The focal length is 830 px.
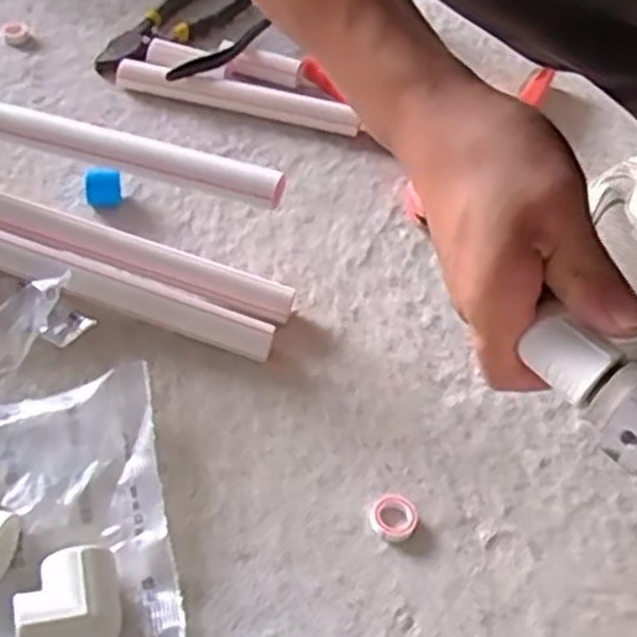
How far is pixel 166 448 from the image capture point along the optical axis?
407mm

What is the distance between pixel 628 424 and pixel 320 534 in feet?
0.483

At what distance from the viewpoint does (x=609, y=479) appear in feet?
1.395

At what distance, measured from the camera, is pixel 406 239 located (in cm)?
52.1

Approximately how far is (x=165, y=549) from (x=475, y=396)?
7.14 inches

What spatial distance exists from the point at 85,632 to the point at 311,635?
0.095 meters

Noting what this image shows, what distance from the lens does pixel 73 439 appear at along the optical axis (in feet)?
1.307

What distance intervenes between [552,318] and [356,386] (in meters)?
0.129

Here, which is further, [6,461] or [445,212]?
[6,461]

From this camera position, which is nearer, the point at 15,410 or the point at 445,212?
the point at 445,212

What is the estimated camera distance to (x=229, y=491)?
1.309 ft

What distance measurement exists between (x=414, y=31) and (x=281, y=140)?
23.2 cm

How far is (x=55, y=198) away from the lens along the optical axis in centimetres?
51.3

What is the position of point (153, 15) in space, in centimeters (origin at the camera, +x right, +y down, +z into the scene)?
(-13.0, -23.9, 63.9)

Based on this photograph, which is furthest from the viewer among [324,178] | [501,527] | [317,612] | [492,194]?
[324,178]

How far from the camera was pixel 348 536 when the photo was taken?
392 millimetres

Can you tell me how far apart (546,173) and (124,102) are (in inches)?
14.09

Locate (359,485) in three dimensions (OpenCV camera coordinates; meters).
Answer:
(0.019, 0.080, 0.409)

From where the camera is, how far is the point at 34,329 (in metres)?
0.424

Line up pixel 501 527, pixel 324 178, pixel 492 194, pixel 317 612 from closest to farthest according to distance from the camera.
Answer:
pixel 492 194 < pixel 317 612 < pixel 501 527 < pixel 324 178

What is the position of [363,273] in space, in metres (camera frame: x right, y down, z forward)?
(0.026, -0.027, 0.501)

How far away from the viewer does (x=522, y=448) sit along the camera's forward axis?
43.3 centimetres

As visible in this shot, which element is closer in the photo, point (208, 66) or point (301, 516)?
point (301, 516)
